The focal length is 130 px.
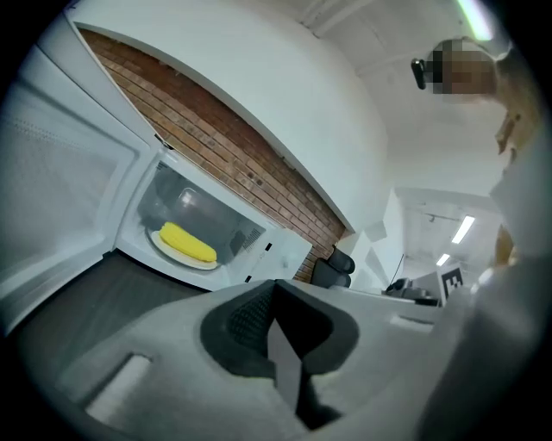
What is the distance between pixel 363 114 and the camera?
39.24 inches

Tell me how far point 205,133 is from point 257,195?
47.0 centimetres

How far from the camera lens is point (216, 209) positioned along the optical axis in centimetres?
49.6

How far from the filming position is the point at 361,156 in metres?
1.063

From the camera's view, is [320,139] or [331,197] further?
[331,197]

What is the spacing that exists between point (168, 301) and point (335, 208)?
114.2cm

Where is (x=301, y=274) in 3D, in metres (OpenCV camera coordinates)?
(0.237, 0.518, 1.157)

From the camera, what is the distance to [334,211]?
3.608 ft

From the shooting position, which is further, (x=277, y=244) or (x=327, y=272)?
(x=327, y=272)

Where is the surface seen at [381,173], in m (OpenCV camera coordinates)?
(1.363, -0.595, 1.361)

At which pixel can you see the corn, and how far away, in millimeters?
(188,244), 280 millimeters

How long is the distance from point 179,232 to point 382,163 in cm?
207.9

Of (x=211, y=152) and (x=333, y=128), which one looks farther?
(x=333, y=128)

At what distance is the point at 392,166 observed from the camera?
1300 mm

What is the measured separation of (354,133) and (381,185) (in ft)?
2.469

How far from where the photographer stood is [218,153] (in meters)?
0.636

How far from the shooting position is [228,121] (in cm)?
61.2

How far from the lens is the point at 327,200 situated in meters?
0.994
